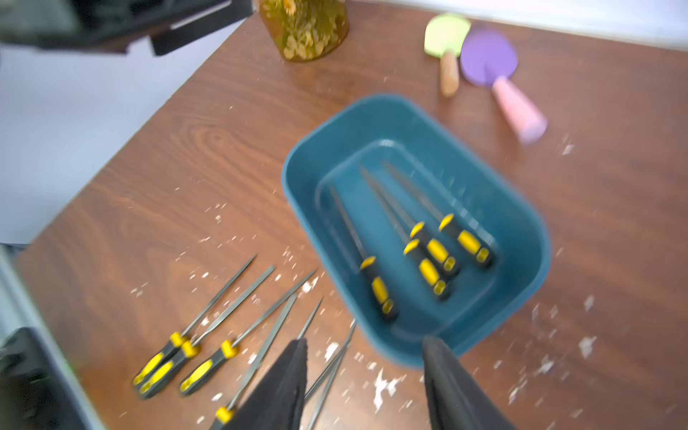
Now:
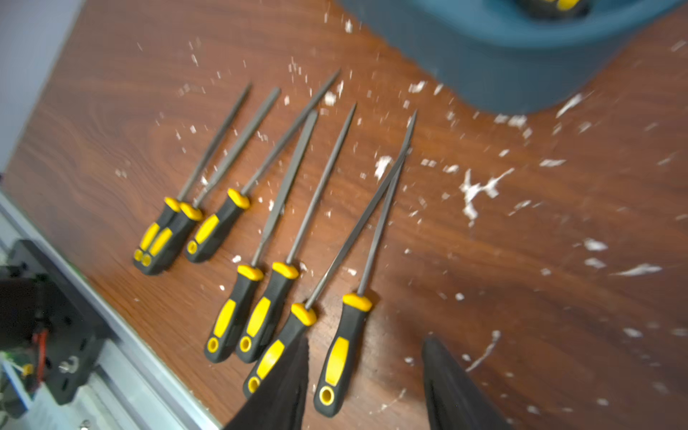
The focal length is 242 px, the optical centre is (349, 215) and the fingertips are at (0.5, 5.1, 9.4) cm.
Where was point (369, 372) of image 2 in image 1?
out of view
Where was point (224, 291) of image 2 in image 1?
[202, 423]
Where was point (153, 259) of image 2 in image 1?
[151, 386]
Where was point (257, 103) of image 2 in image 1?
[257, 272]
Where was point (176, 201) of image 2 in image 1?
[180, 337]
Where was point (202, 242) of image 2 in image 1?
[195, 381]
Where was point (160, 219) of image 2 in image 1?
[163, 350]
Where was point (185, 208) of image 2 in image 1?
[186, 346]
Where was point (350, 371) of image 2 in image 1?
out of view
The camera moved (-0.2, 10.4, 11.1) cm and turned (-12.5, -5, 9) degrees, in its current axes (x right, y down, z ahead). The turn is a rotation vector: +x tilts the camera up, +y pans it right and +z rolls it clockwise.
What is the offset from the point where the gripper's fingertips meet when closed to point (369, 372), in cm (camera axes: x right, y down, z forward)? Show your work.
Same point in image 1: out of view, so can't triangulate
Depth ~ 14.2 cm
Right of the camera ~ 1.2 cm
Down from the camera ~ 8.6 cm
Offset = (right, down, depth) - fingertips = (1.2, 8.6, 14.2) - (0.5, 5.1, 9.4) = (0.7, 3.5, 4.8) cm
Between the fingers? no
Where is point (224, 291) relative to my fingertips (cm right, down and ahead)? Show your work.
Same point in image 1: (202, 423)
Lens distortion: small, but non-square pixels can throw off triangulation
Depth ~ 18.6 cm
Right of the camera ~ -9.6 cm
Down from the camera ~ 5.5 cm
Offset = (right, down, depth) - fingertips = (-9.6, 5.5, 18.6) - (0.5, 5.1, 9.4) = (-10.1, 0.4, 9.2) cm
Between the fingers? no
